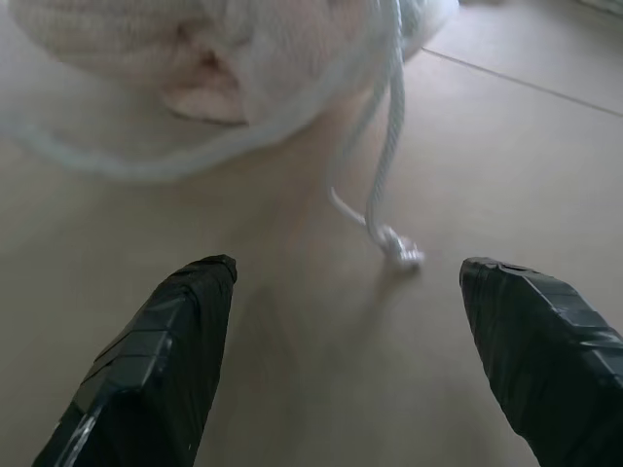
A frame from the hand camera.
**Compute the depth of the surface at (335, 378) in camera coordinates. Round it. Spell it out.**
Ten centimetres

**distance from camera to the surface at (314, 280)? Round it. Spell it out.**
Twelve centimetres

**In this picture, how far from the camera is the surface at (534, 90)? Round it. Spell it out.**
Eighteen centimetres

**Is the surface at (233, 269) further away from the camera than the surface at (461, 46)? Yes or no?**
No

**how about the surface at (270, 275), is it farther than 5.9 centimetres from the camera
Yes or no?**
Yes

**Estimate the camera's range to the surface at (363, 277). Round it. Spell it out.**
Twelve centimetres

